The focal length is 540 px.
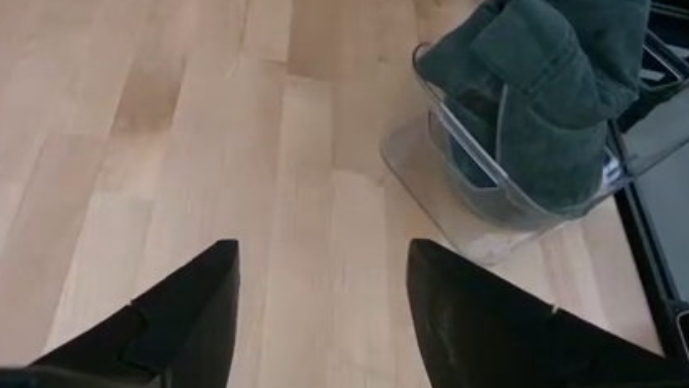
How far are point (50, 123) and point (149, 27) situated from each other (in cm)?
14.7

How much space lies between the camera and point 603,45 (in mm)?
361

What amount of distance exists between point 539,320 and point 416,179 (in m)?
0.422

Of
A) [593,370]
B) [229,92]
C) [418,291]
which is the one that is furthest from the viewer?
[229,92]

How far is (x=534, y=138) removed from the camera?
0.367m

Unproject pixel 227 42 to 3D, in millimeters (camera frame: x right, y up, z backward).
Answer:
(-117, 152, -521)

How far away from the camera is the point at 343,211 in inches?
17.96

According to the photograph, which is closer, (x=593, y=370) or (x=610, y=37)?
(x=593, y=370)

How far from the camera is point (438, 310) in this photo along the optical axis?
0.095 meters

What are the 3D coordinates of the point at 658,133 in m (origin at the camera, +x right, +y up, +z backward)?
(0.302, 0.060, -0.558)

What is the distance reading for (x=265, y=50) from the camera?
53.0 centimetres

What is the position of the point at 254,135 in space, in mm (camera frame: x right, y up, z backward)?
(-81, 52, -471)

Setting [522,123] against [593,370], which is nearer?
[593,370]

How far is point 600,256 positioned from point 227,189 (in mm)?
339

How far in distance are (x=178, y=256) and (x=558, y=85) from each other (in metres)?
0.286

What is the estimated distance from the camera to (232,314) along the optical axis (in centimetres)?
9.3

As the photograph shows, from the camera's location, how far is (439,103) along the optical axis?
403 millimetres

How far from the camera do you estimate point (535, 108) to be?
364mm

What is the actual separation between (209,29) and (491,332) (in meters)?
0.508

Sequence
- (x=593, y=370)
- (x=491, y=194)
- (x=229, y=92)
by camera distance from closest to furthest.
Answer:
(x=593, y=370)
(x=491, y=194)
(x=229, y=92)

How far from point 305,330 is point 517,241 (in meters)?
0.213

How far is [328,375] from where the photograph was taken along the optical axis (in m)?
0.381

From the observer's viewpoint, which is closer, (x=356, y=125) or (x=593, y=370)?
(x=593, y=370)
